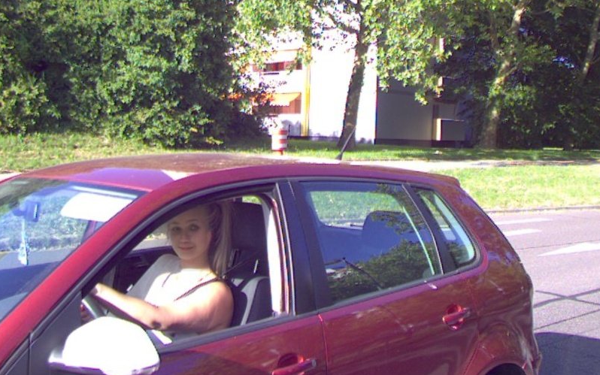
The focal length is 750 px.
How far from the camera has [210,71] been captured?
917 inches

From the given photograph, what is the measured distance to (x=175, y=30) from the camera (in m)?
22.4

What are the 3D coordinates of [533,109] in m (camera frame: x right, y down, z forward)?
(11.82, -3.93, 39.82)

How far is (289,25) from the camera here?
21.3 meters

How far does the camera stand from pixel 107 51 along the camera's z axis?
21602 millimetres

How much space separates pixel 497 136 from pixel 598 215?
2113 cm

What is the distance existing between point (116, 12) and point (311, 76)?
27791mm

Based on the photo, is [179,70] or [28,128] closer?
[28,128]

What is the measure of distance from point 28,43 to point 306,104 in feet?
95.6

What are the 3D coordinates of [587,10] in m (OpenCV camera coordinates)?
(15.62, -9.41, 42.57)

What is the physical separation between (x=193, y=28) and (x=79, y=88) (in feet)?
12.8

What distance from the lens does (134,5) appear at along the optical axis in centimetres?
2166

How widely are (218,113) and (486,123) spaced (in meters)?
17.3

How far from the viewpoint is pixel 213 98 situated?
23.7m

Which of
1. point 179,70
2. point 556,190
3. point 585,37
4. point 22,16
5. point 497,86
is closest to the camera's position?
point 556,190

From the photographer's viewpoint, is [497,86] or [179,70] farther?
[497,86]

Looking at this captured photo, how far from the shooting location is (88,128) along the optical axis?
69.0ft

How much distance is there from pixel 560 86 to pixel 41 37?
28.9 m

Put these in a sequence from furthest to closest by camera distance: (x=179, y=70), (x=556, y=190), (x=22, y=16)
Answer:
(x=179, y=70) > (x=22, y=16) > (x=556, y=190)

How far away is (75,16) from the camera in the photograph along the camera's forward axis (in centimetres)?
2117

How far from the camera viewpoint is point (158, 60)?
2126 cm

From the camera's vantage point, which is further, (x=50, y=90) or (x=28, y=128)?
(x=50, y=90)

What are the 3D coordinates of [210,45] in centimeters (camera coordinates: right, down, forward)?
(-287, -434, 2326)
